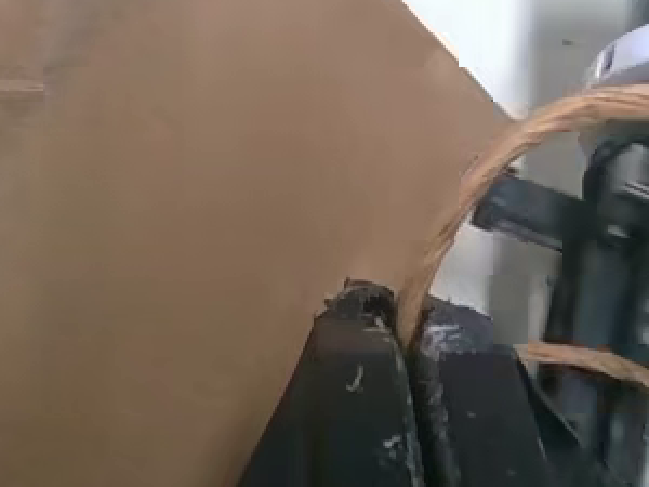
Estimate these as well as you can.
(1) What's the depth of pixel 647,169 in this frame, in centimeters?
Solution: About 16.0cm
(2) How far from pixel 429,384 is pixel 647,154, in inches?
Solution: About 4.2in
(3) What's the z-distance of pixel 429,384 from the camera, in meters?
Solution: About 0.072m
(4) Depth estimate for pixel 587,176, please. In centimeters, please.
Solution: About 16.6cm
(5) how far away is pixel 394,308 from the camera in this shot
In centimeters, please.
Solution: About 8.7cm
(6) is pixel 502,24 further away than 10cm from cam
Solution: Yes
